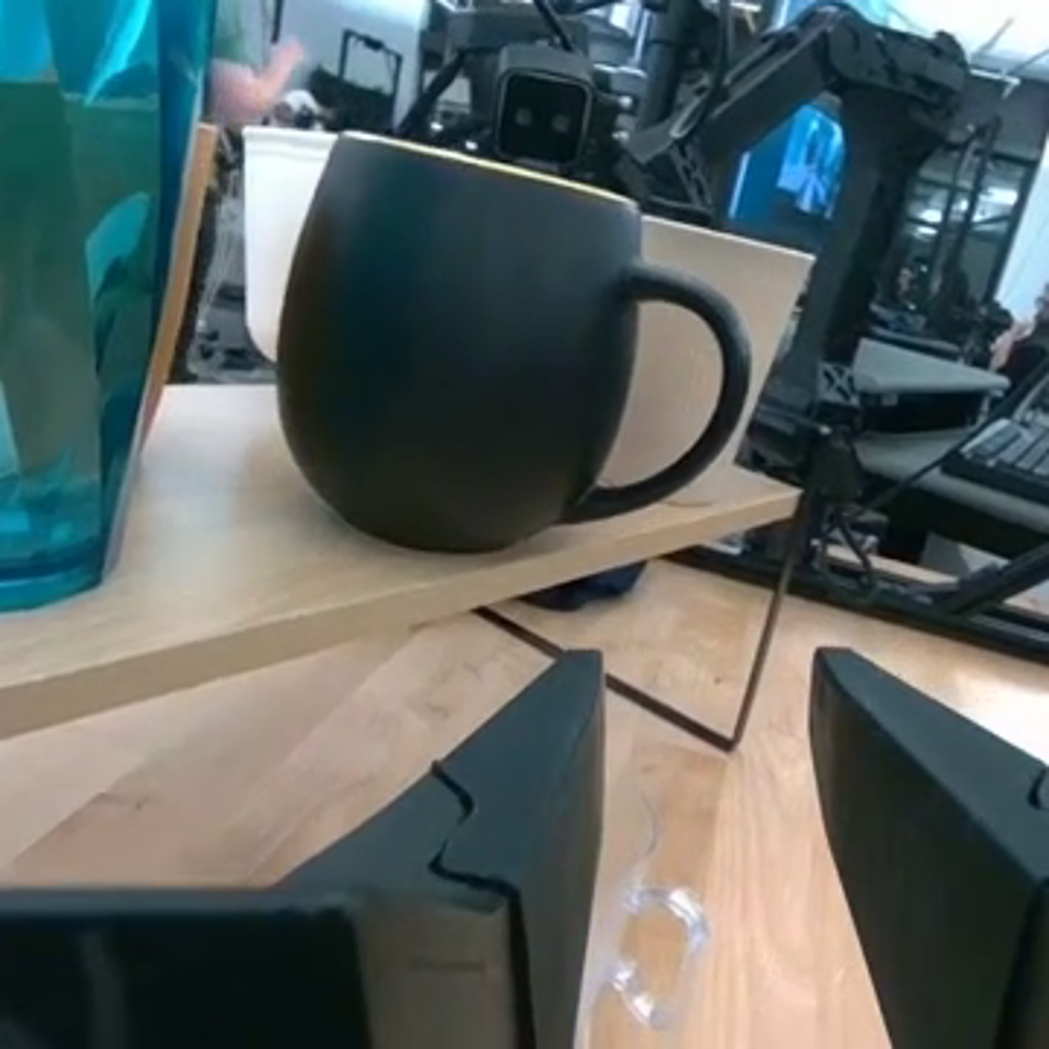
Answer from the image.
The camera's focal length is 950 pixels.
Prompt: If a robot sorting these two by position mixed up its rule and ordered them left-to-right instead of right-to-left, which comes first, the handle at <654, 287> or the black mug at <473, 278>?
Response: the black mug

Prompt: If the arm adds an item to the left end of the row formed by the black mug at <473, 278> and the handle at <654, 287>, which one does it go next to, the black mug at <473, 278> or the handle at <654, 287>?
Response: the black mug

